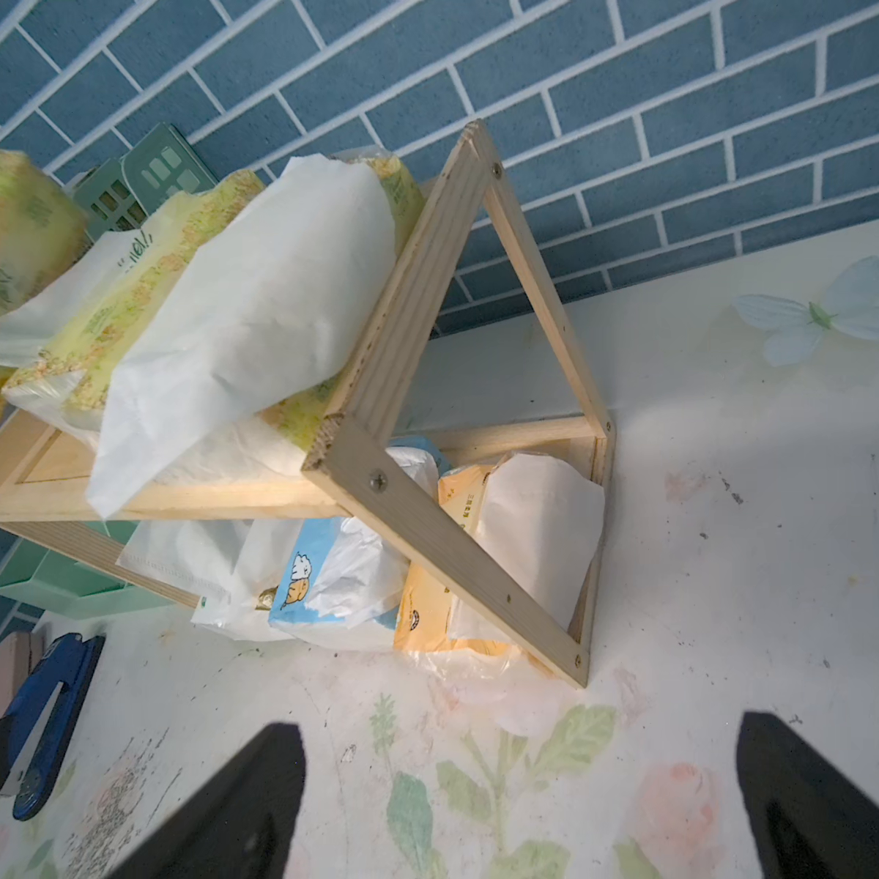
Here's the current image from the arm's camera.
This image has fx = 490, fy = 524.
tool-frame planar gripper move to the white tissue sheet at pixel column 253, row 331: left: 7.1 centimeters and up: 5.6 centimeters
